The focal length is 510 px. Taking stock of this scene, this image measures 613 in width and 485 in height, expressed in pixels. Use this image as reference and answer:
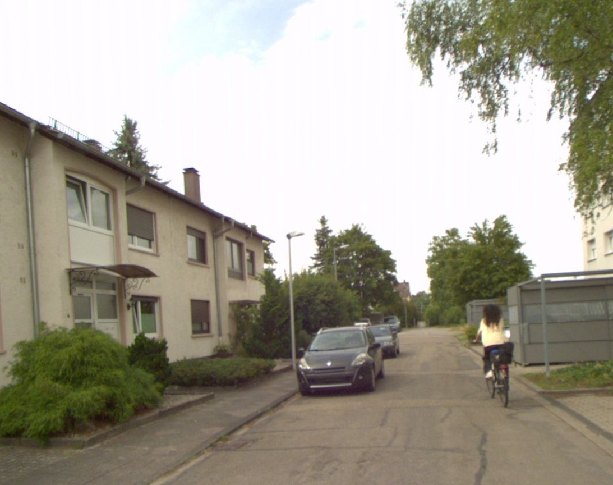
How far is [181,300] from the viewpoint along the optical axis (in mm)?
18221

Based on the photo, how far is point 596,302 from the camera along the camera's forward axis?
13382 millimetres

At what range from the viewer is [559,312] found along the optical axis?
13569 millimetres

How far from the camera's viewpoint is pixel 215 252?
21658 millimetres

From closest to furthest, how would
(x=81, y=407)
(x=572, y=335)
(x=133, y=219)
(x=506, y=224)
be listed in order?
1. (x=81, y=407)
2. (x=572, y=335)
3. (x=133, y=219)
4. (x=506, y=224)

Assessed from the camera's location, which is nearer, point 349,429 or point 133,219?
point 349,429

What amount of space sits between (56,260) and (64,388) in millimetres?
4907

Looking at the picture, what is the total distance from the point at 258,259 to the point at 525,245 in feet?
59.7

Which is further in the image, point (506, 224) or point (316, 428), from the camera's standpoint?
point (506, 224)

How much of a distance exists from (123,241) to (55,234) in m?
2.53

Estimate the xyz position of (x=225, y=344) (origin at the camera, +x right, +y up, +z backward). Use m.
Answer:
(-3.36, -4.30, -20.94)

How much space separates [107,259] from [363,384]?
7458 mm

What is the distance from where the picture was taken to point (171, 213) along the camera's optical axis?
18367mm

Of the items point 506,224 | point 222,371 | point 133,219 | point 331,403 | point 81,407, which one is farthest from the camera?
point 506,224

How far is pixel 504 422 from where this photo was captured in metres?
7.53

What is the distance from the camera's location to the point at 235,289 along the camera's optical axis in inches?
876

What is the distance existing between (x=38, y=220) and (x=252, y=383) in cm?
621

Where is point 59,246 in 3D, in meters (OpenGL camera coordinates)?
(-5.46, -0.13, -11.58)

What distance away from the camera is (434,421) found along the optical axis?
7.91 metres

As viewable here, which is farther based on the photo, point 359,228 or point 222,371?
point 359,228

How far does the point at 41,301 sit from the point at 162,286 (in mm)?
5757

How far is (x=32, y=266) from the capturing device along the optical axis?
37.5ft

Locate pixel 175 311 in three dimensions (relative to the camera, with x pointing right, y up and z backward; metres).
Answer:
(-4.52, -2.45, -17.68)
